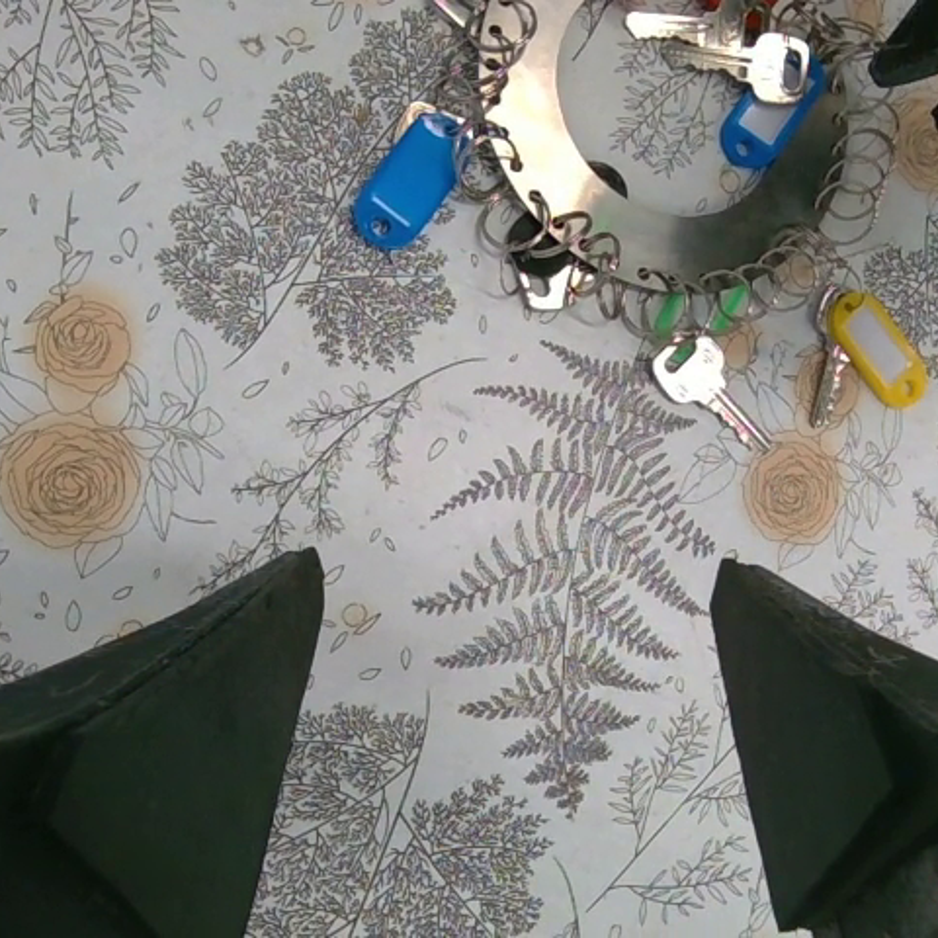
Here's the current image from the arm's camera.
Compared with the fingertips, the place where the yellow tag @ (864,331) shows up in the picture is higher.
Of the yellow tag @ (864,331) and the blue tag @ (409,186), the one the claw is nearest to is the blue tag.
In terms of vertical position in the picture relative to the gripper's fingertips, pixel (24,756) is further down.
